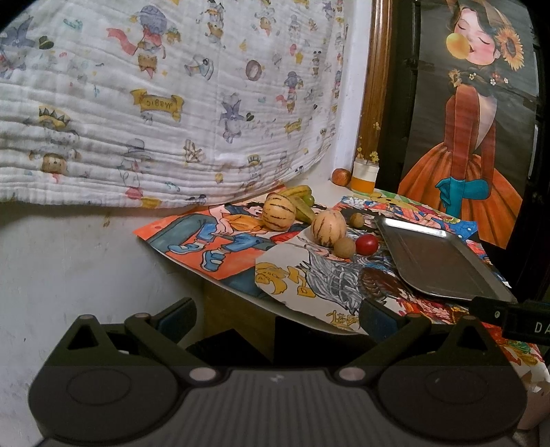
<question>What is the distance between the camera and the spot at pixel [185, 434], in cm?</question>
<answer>The z-distance from the camera to the spot at pixel [185, 434] is 3.7 centimeters.</answer>
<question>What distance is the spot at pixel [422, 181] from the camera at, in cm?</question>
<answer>From the viewpoint of this photo, the spot at pixel [422, 181] is 93.3 centimeters away.</answer>
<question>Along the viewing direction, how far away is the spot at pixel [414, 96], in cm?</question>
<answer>In this image, the depth of the spot at pixel [414, 96] is roughly 83.3 centimeters.</answer>
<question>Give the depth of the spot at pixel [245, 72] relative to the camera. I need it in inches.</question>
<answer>The z-distance from the camera to the spot at pixel [245, 72] is 12.5 inches.</answer>
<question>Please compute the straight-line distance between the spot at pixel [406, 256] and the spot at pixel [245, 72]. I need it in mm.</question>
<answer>The segment joining the spot at pixel [406, 256] and the spot at pixel [245, 72] has a length of 371 millimeters.</answer>
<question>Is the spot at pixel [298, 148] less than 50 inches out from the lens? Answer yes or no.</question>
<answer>Yes.</answer>
